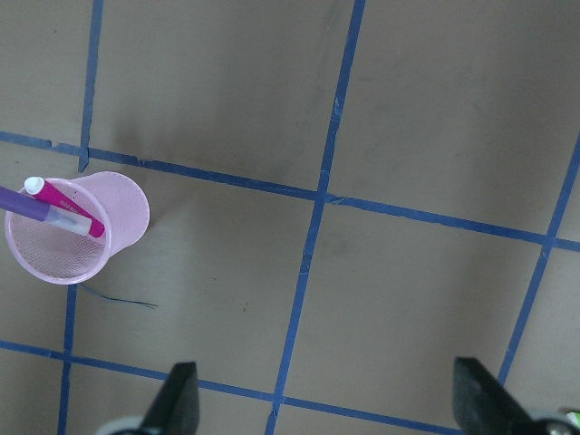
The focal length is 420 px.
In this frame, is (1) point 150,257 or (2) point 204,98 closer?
(2) point 204,98

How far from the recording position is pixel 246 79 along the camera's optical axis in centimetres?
40.9

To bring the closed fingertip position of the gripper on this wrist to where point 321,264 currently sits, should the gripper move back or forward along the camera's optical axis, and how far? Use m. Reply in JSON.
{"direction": "forward", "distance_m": 0.286}

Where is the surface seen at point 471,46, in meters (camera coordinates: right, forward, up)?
(0.168, 0.393, 0.160)

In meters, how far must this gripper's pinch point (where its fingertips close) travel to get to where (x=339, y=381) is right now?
0.34

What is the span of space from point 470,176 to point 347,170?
122 millimetres

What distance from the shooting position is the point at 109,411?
49.8 centimetres

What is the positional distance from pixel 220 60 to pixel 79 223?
0.651 feet

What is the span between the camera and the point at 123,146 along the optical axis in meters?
0.43

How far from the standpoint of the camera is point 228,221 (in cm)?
44.0

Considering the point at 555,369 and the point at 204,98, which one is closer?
the point at 204,98

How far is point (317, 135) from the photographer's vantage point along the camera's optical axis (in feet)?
1.37

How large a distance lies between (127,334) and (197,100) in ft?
0.89

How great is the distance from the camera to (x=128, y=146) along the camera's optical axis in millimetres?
428

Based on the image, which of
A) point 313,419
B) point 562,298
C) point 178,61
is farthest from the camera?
point 313,419

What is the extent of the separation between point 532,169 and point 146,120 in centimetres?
38.6

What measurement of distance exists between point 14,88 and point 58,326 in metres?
0.26

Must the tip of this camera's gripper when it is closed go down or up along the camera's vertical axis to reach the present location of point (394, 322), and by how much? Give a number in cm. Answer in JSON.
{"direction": "down", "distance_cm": 5.6}

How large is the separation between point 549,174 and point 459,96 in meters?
0.12

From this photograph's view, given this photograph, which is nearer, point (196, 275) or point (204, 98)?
point (204, 98)

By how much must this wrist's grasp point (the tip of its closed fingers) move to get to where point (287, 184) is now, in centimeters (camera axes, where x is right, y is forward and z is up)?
(-1.6, 26.9, 9.1)

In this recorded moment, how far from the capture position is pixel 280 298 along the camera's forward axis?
1.498 feet

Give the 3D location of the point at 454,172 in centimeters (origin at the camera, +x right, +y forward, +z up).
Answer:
(16.2, 41.9, 4.5)

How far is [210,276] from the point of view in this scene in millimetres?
455

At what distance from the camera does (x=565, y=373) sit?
46.0 cm

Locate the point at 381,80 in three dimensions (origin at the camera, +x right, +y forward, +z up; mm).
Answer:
(85, 403, 131)

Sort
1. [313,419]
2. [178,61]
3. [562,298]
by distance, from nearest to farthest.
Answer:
[178,61] < [562,298] < [313,419]
